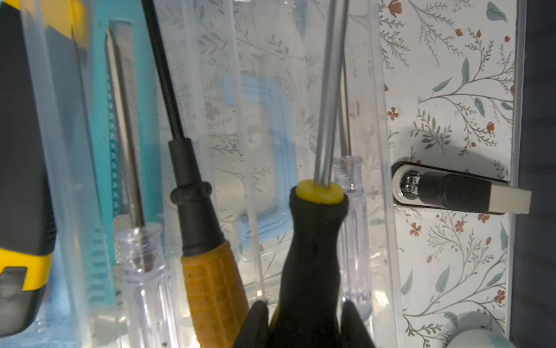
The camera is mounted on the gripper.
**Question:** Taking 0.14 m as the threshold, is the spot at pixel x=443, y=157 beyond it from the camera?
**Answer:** Yes

